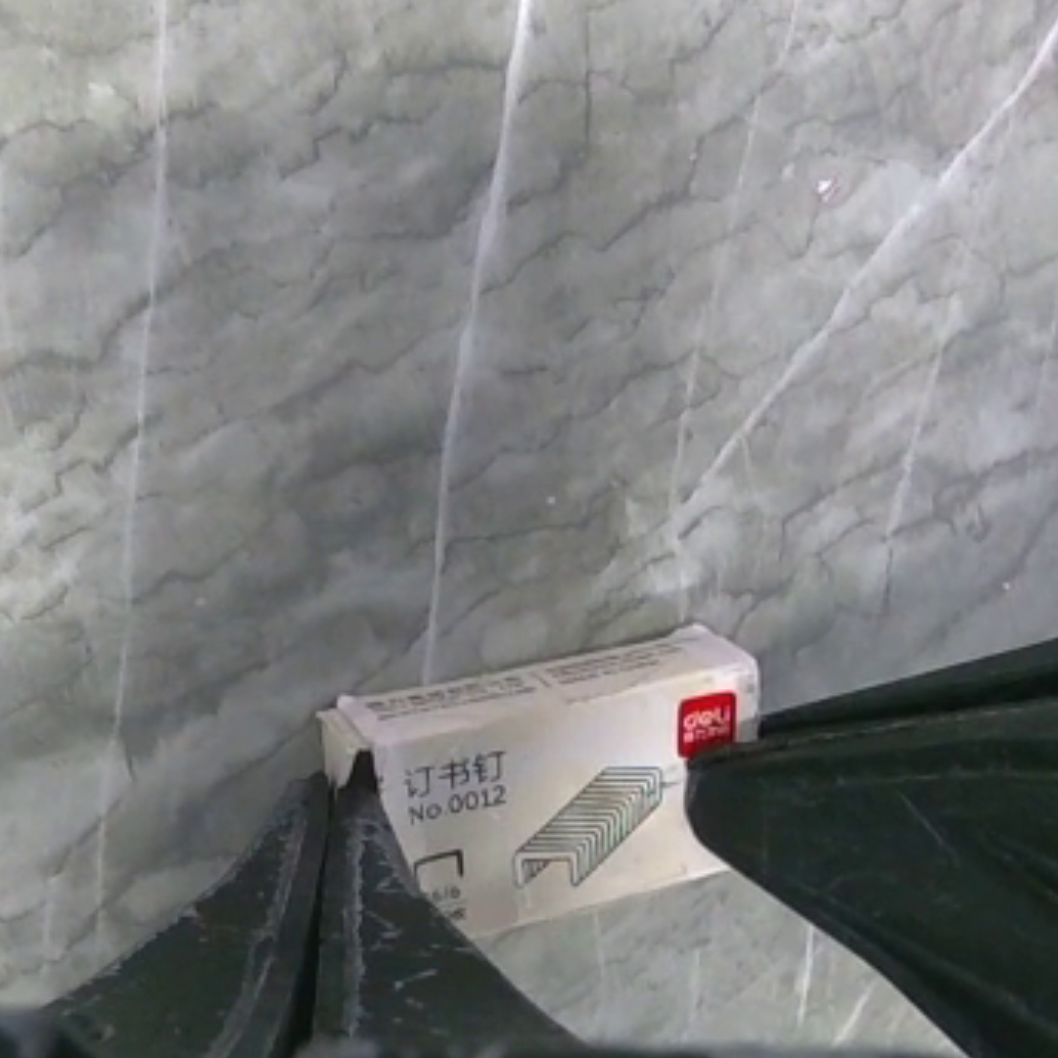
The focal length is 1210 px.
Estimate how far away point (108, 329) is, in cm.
13.3
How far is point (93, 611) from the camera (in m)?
0.141
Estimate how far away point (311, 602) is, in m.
0.151
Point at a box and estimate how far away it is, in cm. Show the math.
Pixel: (529, 783)
Opposite edges: (530, 665), (580, 908)
Size in pixels = sqrt((580 - 530)^2 + (908 - 665)^2) = 248 px
Physical size: about 3.3 cm
Distance from the camera = focal length * physical size / size in pixels = 1210 * 3.3 / 248 = 16.1 cm
